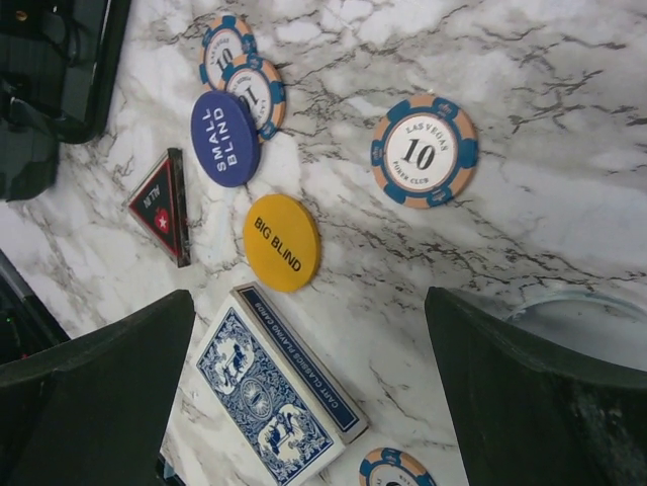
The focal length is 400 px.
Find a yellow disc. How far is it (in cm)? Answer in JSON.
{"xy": [279, 233], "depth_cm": 19.0}
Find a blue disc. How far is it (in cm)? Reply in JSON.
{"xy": [223, 129], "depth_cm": 19.4}
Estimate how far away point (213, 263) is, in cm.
23.1
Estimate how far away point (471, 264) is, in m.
0.14
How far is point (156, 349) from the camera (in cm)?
11.3
